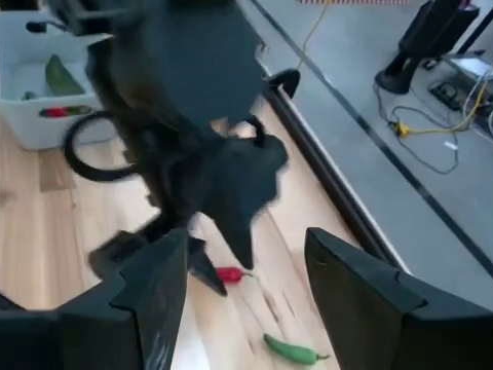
<question>If the gripper's lateral error is its position minus the green chili pepper at <297, 354>'s, with rightward positive in the camera view, is that error positive or negative?</question>
<answer>negative</answer>
<question>If a vertical line through the gripper splits the frame and I delete the piece lacking the green chili pepper at <297, 354>, is it the right or left piece that gets deleted?</question>
<answer>left</answer>
